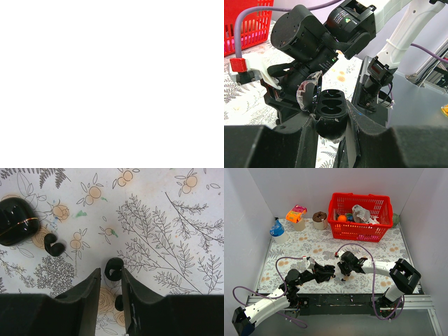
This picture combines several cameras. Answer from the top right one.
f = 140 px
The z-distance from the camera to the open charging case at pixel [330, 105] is 118mm.
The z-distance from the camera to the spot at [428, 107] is 597mm.
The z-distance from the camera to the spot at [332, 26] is 236mm.
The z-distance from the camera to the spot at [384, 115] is 478mm.
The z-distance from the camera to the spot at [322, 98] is 122mm.
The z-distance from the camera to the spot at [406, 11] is 360mm.
